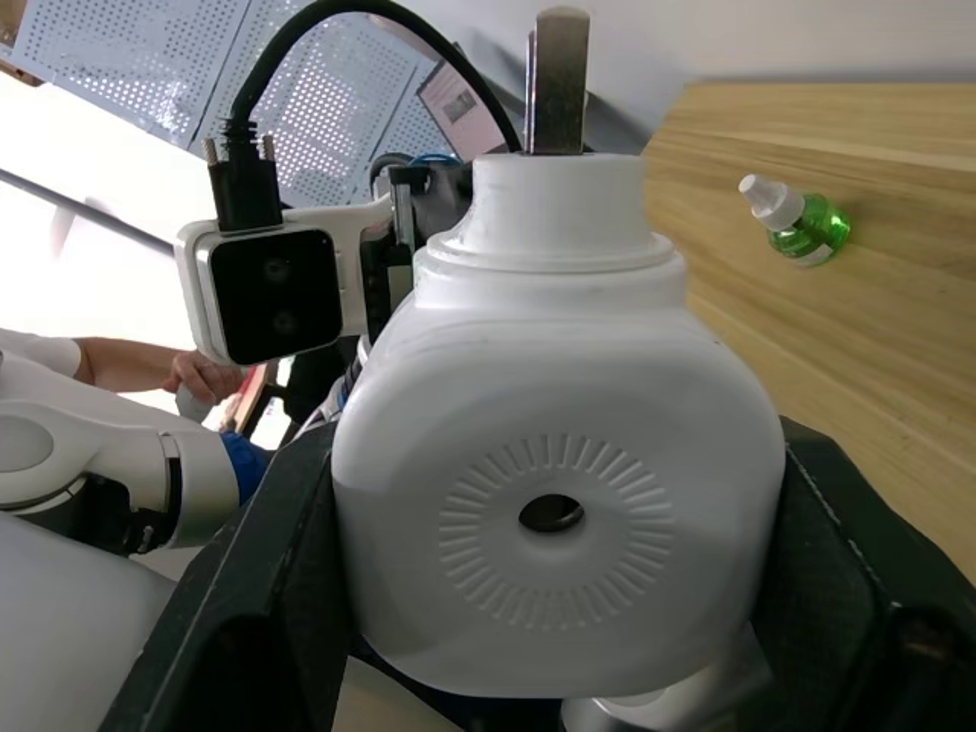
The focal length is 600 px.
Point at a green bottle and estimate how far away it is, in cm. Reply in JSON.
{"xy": [809, 227], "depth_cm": 38.1}
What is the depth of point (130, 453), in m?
0.30
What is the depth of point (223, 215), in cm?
16.7
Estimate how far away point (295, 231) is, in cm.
17.2
